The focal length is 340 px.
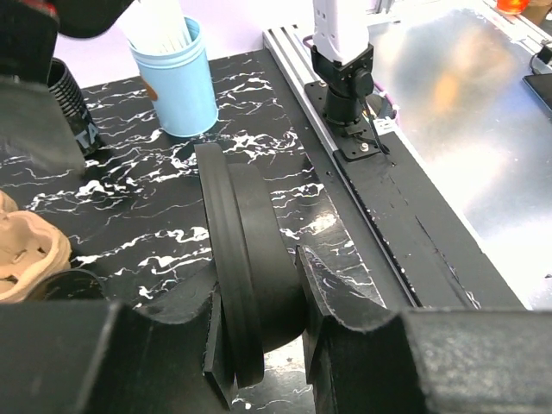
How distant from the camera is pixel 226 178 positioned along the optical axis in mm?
98

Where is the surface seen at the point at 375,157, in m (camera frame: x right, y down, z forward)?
(0.161, -0.086, 0.549)

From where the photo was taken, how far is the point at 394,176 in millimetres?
528

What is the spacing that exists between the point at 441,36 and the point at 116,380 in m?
0.90

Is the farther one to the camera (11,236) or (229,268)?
(11,236)

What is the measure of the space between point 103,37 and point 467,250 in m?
0.74

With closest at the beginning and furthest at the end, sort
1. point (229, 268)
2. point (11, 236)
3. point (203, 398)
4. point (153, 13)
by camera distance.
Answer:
point (203, 398) < point (229, 268) < point (11, 236) < point (153, 13)

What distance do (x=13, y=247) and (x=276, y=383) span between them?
373mm

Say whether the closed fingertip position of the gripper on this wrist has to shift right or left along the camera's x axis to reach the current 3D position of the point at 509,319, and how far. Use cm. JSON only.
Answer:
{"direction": "right", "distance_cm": 2.5}

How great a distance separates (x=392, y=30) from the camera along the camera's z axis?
2.468 ft

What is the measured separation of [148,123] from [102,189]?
0.15 meters

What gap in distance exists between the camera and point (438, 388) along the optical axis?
30 millimetres

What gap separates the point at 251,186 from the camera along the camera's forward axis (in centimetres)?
10.7

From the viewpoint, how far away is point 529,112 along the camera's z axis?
606mm

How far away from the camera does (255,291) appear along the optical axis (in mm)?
94

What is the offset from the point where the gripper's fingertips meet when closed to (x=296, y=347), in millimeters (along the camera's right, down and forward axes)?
(25, 144, 251)

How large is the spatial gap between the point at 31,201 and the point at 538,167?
0.81 m

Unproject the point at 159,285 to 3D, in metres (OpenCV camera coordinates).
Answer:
(-0.156, 0.099, 0.442)

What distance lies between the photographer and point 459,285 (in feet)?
1.42

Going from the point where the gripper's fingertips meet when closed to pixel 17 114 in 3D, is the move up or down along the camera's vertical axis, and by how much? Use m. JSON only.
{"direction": "up", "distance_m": 0.063}

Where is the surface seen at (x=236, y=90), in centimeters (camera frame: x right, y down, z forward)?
(-7.8, -22.9, 64.6)

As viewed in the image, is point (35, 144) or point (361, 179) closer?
point (35, 144)

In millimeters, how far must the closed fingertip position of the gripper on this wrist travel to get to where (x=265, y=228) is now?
51

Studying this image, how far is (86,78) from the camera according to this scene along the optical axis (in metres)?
0.68

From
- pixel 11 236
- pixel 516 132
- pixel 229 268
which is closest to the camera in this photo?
pixel 229 268

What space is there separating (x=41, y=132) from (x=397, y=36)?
2.558 ft

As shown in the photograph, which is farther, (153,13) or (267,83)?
(267,83)
